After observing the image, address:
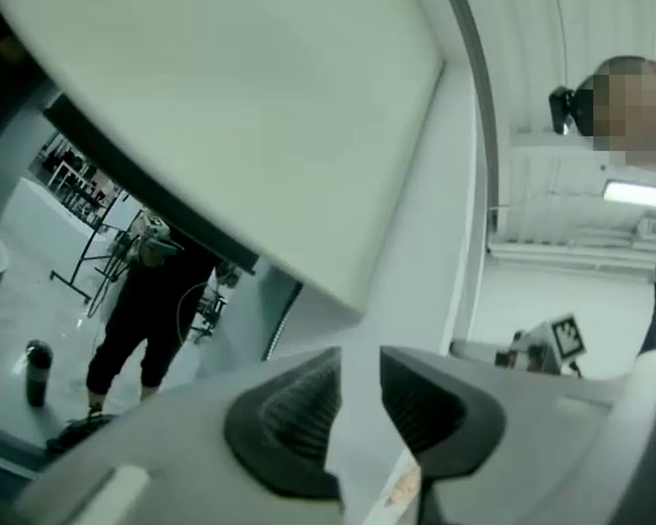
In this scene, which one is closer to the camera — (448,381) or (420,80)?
(448,381)

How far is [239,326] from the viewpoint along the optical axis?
0.616 m

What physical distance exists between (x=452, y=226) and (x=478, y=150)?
1.324 meters

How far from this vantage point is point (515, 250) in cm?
163.5

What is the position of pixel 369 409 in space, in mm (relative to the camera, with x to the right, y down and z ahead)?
(63, 246, 290)

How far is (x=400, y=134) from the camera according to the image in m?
0.403

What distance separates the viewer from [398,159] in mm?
412

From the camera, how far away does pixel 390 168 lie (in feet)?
1.276

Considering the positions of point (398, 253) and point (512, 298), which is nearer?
point (398, 253)

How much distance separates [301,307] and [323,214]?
0.958ft

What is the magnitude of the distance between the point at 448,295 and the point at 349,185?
0.812 ft

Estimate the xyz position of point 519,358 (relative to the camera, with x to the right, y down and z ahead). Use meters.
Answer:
(0.224, 0.122, 0.167)

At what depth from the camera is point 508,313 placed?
5.533 ft

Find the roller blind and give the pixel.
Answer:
(239, 86)

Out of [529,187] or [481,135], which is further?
[529,187]

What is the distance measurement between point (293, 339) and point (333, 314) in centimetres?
12.1

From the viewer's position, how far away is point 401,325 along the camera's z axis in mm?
328

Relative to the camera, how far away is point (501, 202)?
1.405 m
